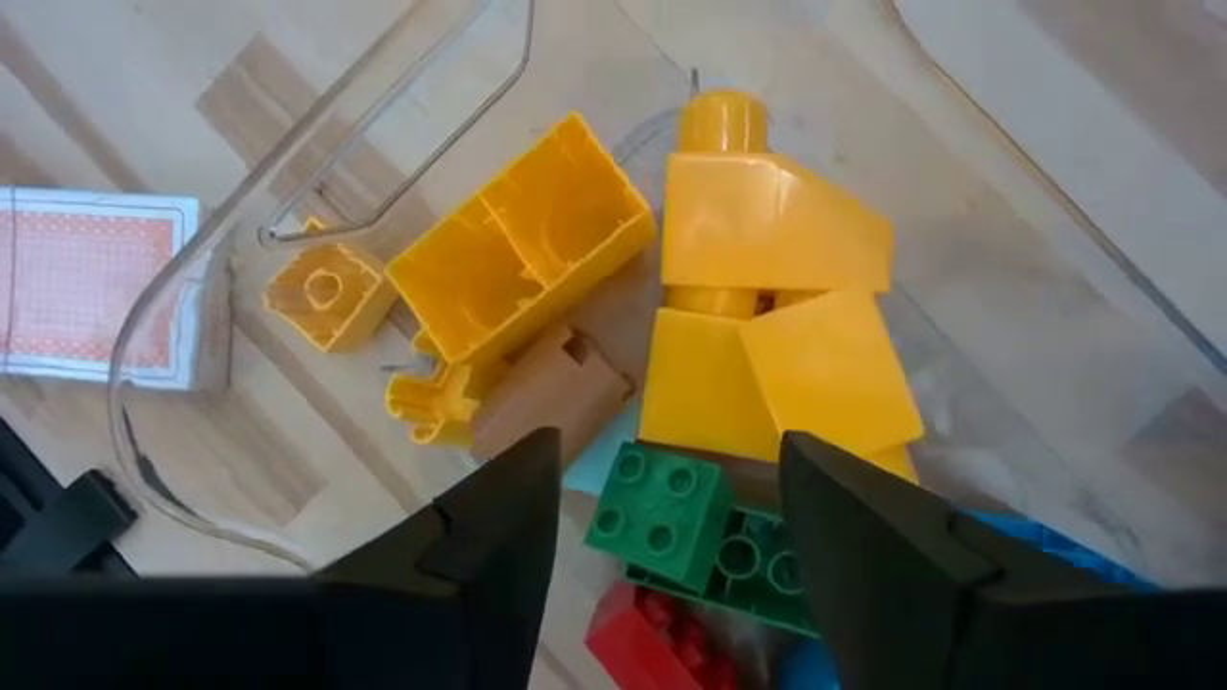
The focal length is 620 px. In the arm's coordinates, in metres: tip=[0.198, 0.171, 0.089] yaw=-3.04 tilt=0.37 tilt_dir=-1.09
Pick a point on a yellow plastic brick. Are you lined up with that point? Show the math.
Yellow plastic brick: pixel (505, 265)
Going straight down, the gripper lands at: (684, 409)
Offset right in the picture: about -0.052 m
Offset up in the picture: about 0.041 m
Picture right, in the arm's axes = (cos(yaw), sin(yaw)) = (cos(-3.04), sin(-3.04)) = (-0.995, -0.101)
Picture up, in the arm's axes = (-sin(yaw), cos(yaw)) = (0.101, -0.995)
Move = offset right * picture right + offset up * picture up = -0.052 * (-0.995, -0.101) + 0.041 * (0.101, -0.995) = (0.056, -0.036) m
Goal = tip + move = (0.198, 0.171) + (0.056, -0.036) = (0.254, 0.135) m
Distance to move = sqrt(0.056^2 + (-0.036)^2) = 0.067 m
Lined up (within 0.02 m)? 0.067 >= 0.02, so no
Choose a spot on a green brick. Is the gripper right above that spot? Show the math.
Green brick: pixel (666, 497)
Going straight down, the gripper lands at: (684, 409)
Offset right in the picture: about -0.006 m
Offset up in the picture: about -0.025 m
Picture right, in the arm's axes = (cos(yaw), sin(yaw)) = (cos(-3.04), sin(-3.04)) = (-0.995, -0.101)
Picture up, in the arm's axes = (-sin(yaw), cos(yaw)) = (0.101, -0.995)
Move = offset right * picture right + offset up * picture up = -0.006 * (-0.995, -0.101) + (-0.025) * (0.101, -0.995) = (0.003, 0.025) m
Goal = tip + move = (0.198, 0.171) + (0.003, 0.025) = (0.201, 0.196) m
Distance to move = sqrt(0.003^2 + 0.025^2) = 0.025 m
Lined up (within 0.02 m)? 0.025 >= 0.02, so no
